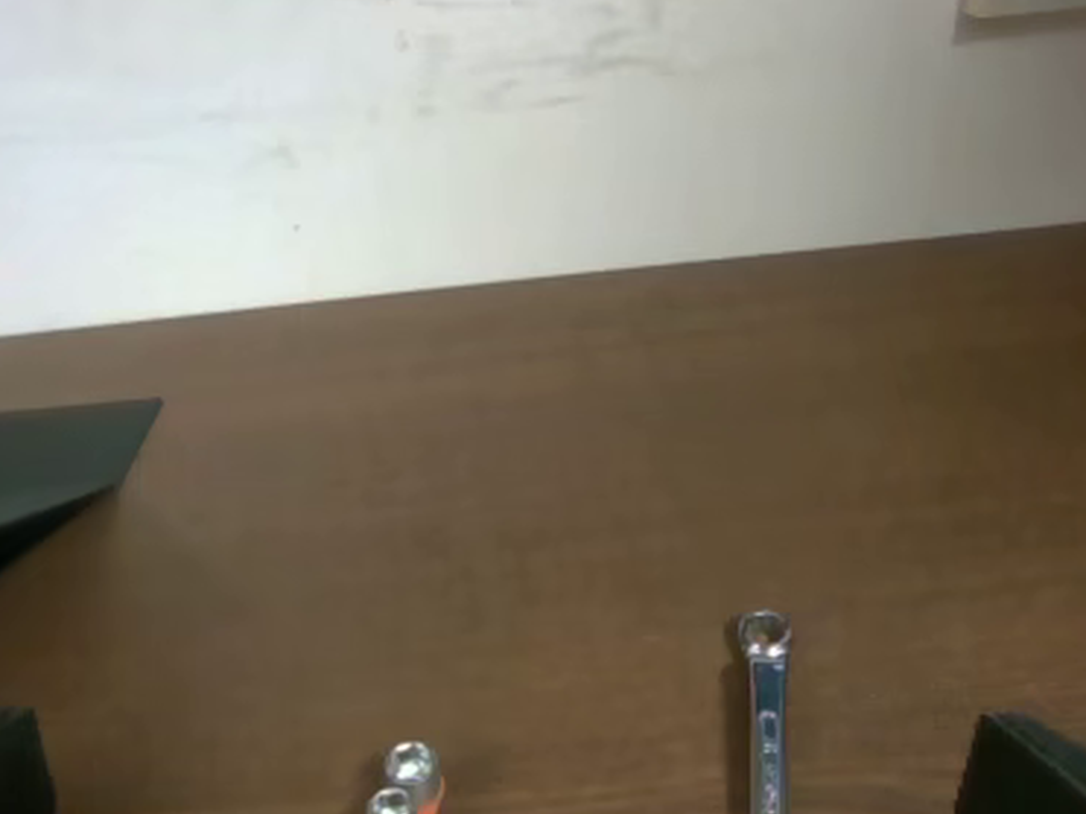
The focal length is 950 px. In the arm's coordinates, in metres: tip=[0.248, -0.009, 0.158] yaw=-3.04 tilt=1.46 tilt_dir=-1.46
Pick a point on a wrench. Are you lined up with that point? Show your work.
Wrench: at (760, 628)
Spot straight below the gripper: below the picture
Error right in the picture ≈ 0.079 m
Error up in the picture ≈ 0.191 m
Picture right, in the arm's axes = (cos(yaw), sin(yaw)) = (cos(-3.04), sin(-3.04)) = (-0.995, -0.101)
Picture up, in the arm's axes = (-sin(yaw), cos(yaw)) = (0.101, -0.995)
Move = error right × picture right + error up × picture up = 0.079 × (-0.995, -0.101) + 0.191 × (0.101, -0.995) = (-0.059, -0.198) m
Goal = tip + move = (0.248, -0.009) + (-0.059, -0.198) = (0.189, -0.207) m
Distance to move = √((-0.059)² + (-0.198)²) = 0.207 m
Lined up (within 0.02 m)? 0.207 ≥ 0.02, so no
